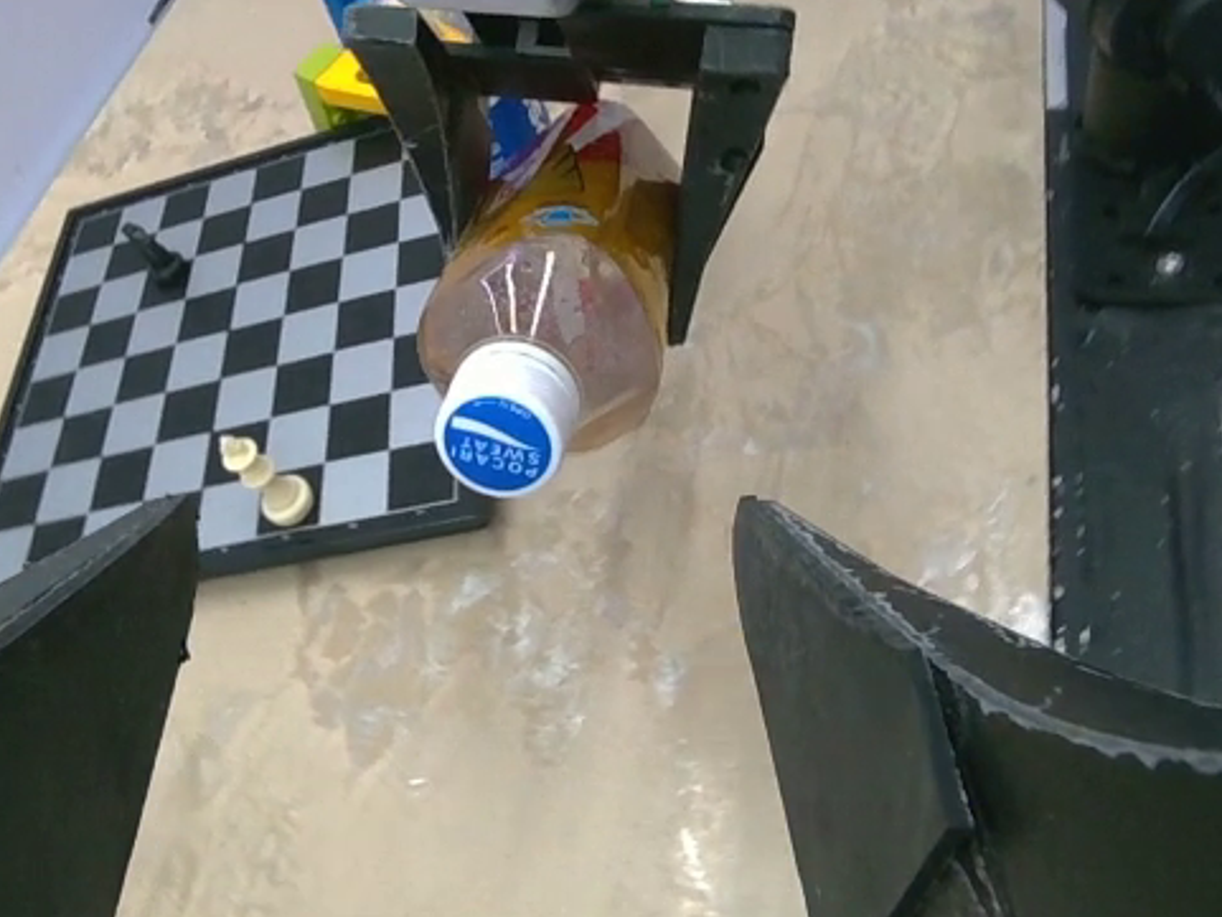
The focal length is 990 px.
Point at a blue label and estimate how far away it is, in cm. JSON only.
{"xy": [496, 440], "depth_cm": 21.7}
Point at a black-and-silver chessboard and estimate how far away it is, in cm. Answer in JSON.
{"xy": [283, 346], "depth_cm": 55.8}
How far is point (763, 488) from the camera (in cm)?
44.2
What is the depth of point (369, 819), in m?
0.413
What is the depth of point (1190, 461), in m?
0.386
